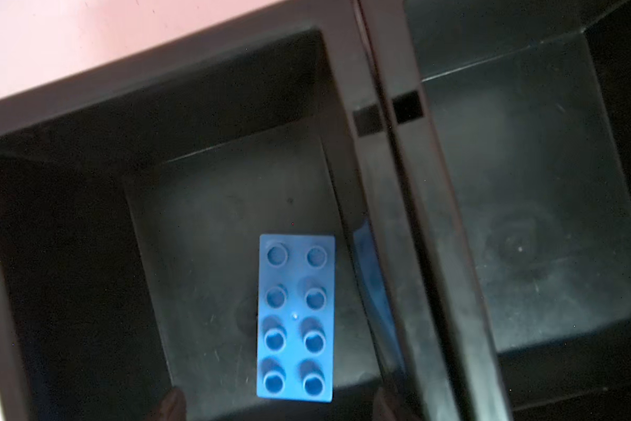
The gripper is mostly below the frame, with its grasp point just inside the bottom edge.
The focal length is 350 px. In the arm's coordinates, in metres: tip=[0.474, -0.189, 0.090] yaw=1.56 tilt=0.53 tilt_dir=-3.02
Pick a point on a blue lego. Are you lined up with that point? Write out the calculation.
Blue lego: at (294, 317)
Where the gripper would land: (288, 345)
Offset right in the image ≈ 0.003 m
Offset up in the image ≈ 0.010 m
Image right, in the arm's axes = (cos(yaw), sin(yaw)) = (cos(1.56), sin(1.56)) = (0.011, 1.000)
Image up, in the arm's axes = (-sin(yaw), cos(yaw)) = (-1.000, 0.011)
Move = offset right · image right + offset up · image up = 0.003 · (0.011, 1.000) + 0.010 · (-1.000, 0.011) = (-0.010, 0.003) m
New position = tip + move = (0.474, -0.189) + (-0.010, 0.003) = (0.464, -0.186) m
Distance to move = √((-0.010)² + 0.003²) = 0.010 m
Lined up (within 0.02 m)? 0.010 < 0.02, so yes
